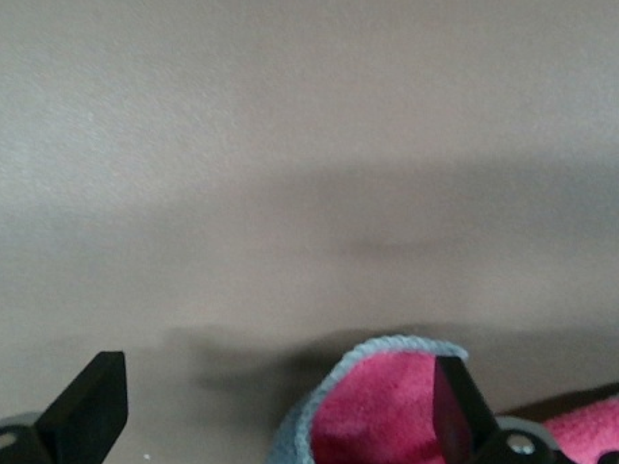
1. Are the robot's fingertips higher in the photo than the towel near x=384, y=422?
yes
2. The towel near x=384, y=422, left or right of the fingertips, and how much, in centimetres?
right: 3.2cm
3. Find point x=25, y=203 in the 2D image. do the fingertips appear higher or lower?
lower
